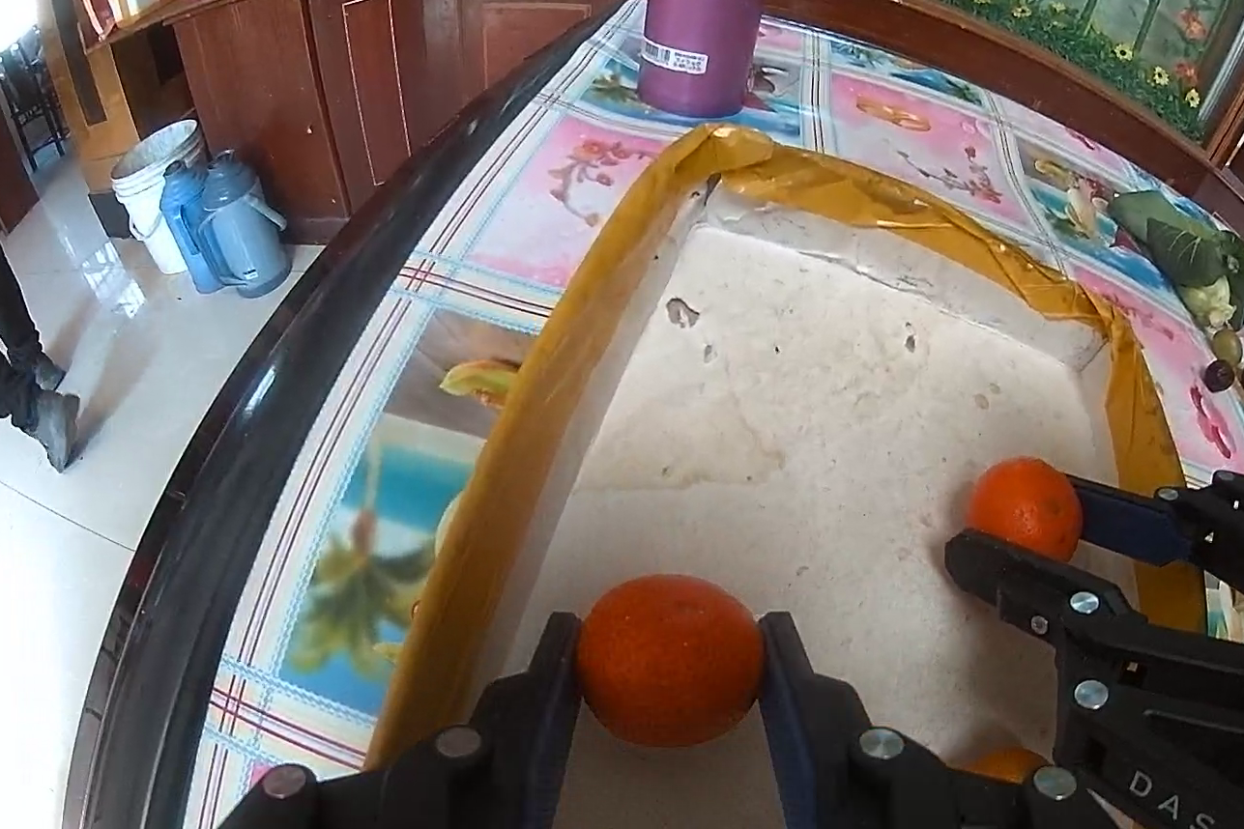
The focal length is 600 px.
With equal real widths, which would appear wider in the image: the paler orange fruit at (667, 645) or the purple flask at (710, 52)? The paler orange fruit.
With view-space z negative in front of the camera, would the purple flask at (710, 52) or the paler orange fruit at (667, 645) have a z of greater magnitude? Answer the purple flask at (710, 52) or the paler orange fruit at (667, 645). The purple flask.
